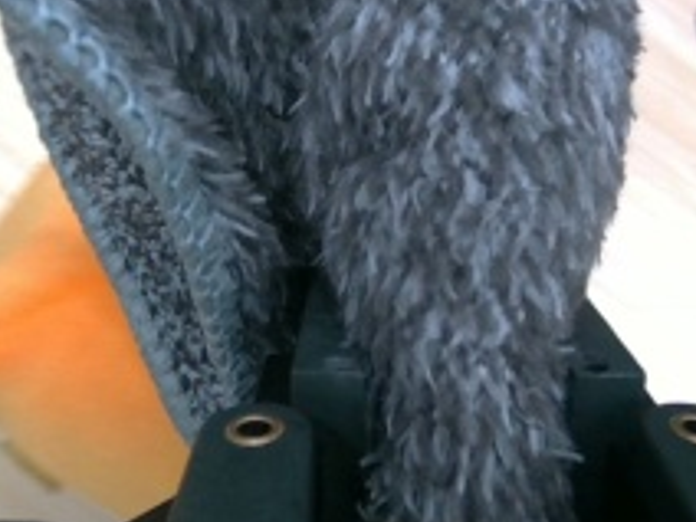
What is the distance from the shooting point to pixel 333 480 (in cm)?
7.6

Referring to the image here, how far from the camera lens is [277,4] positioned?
88 millimetres

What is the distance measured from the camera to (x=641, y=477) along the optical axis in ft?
0.224

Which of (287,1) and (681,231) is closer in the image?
(287,1)

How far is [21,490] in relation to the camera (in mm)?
212

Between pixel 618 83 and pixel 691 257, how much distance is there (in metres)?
0.230

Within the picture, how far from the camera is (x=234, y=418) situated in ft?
0.245

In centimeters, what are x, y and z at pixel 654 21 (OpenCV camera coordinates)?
(14.2, -11.1, 32.4)

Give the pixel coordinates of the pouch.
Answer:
(34, 352)

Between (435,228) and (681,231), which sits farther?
(681,231)

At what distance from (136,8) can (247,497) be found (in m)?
0.056

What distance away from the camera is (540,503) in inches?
2.78

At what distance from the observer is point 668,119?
0.302 metres

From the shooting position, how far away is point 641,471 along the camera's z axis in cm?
6.9

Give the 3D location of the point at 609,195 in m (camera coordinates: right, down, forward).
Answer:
(0.028, -0.007, 0.077)

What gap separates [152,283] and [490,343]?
1.75 inches
